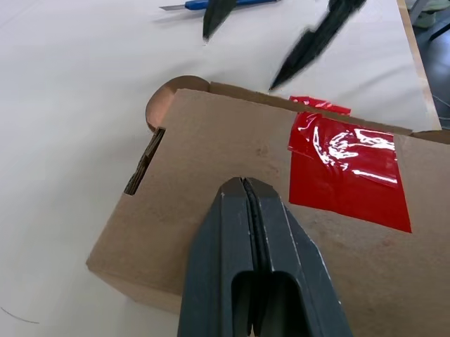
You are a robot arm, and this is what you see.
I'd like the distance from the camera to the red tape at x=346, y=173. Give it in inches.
4 in.
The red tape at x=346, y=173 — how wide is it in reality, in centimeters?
4 cm.
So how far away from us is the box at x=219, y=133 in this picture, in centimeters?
12 cm.
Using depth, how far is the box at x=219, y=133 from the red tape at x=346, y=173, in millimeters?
54 mm.
